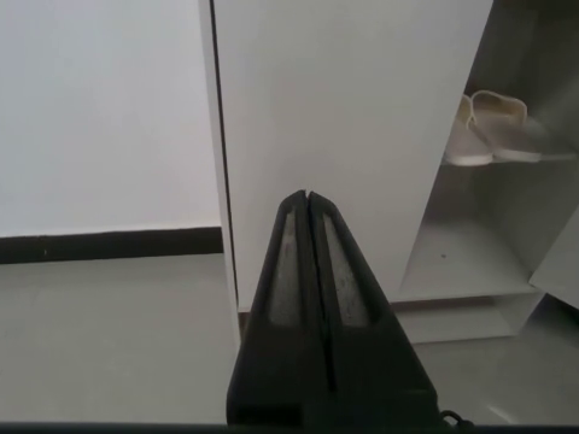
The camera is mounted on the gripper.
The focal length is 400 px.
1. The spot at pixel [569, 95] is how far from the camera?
~0.639 m
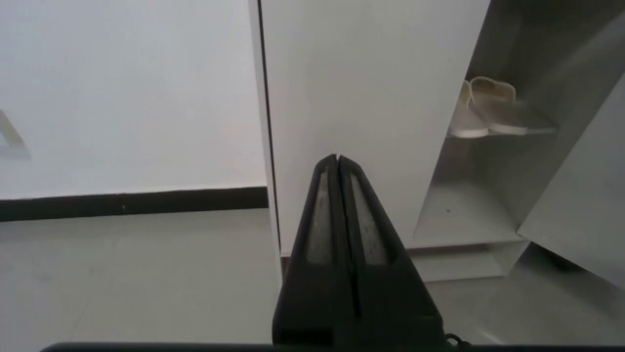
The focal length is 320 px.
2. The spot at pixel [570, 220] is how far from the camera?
~0.614 m
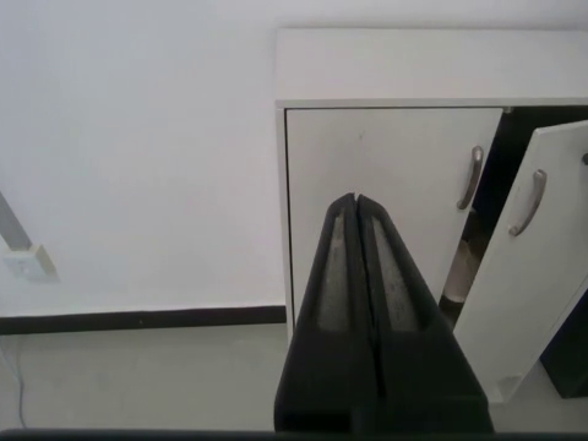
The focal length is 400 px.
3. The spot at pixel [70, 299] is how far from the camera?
~1.133 m
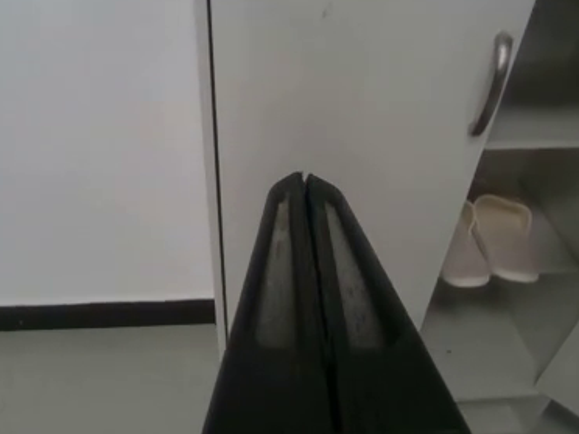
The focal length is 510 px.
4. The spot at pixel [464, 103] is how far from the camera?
~0.487 m
